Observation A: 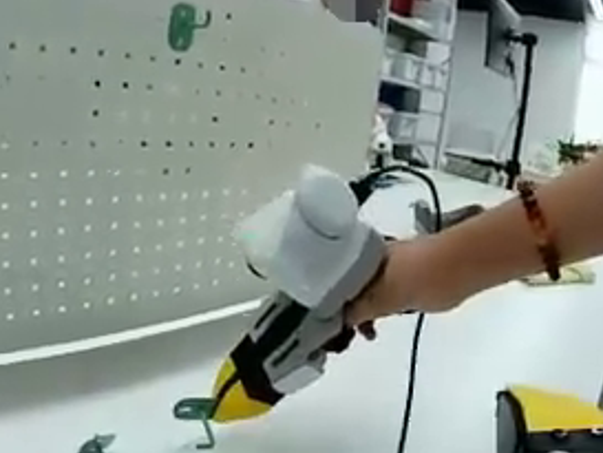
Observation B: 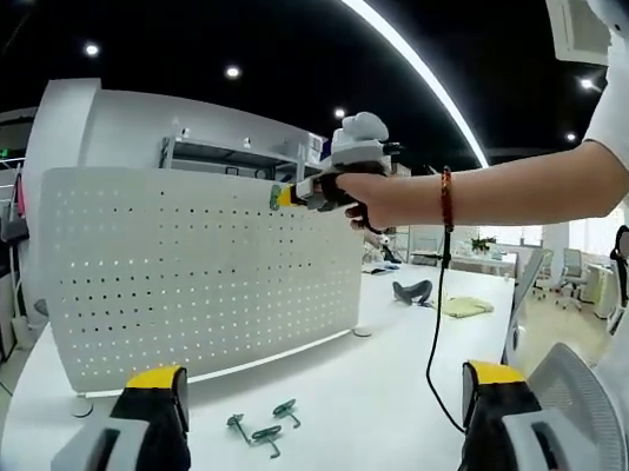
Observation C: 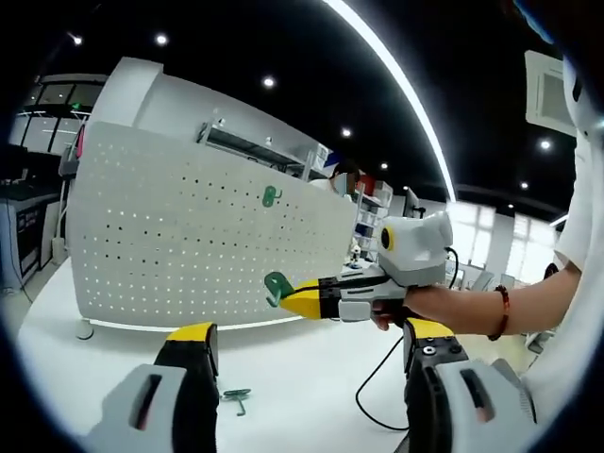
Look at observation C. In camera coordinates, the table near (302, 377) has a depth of twelve inches.
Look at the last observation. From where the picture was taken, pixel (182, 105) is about seventy-five inches away.
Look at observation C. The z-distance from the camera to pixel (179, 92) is seventy-one inches.
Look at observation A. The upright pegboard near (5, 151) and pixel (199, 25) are eight inches apart.
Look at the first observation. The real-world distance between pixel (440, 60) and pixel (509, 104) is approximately thirty-nine inches.
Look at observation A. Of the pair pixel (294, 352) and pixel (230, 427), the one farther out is pixel (230, 427).
